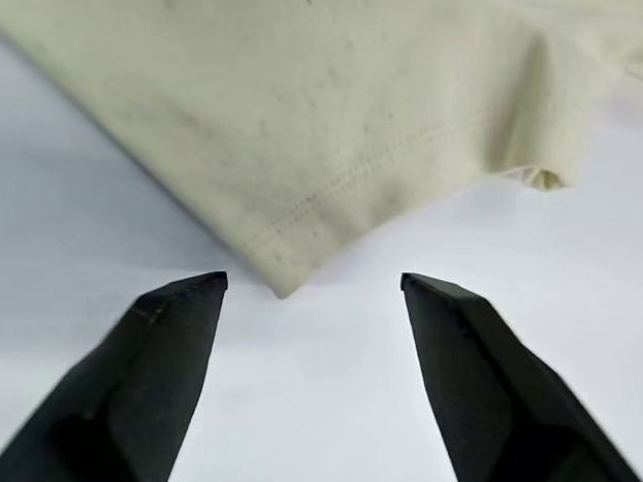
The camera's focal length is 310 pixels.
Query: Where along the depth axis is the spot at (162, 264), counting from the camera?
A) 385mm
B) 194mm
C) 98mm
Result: C) 98mm
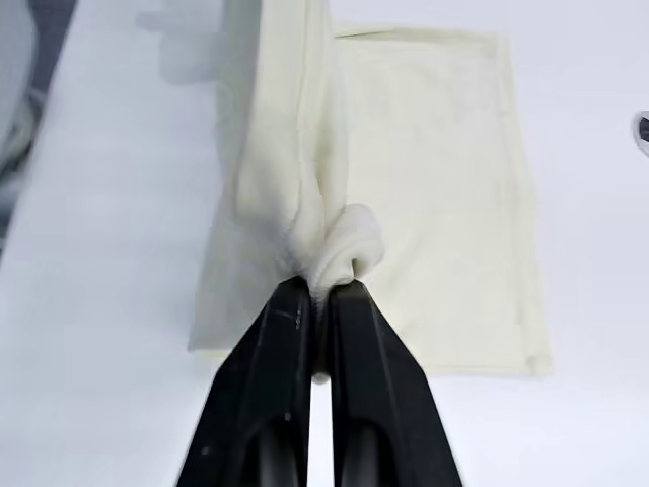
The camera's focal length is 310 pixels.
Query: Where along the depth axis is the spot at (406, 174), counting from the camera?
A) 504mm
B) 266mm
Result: B) 266mm
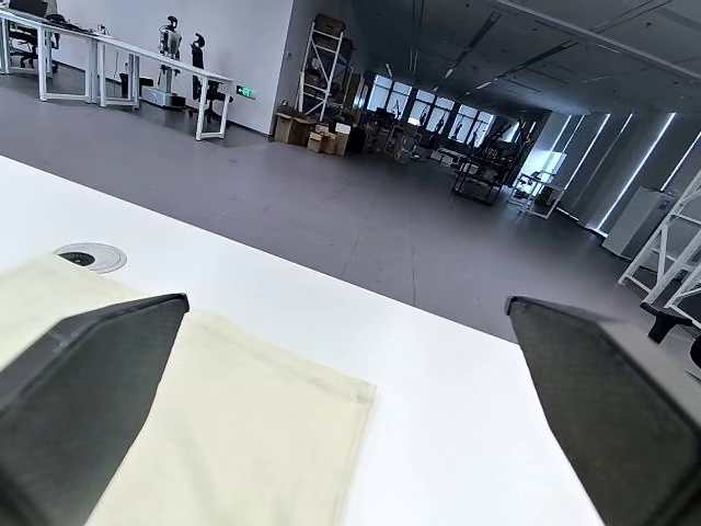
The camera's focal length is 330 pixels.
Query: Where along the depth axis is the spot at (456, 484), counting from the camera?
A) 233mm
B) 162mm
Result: A) 233mm
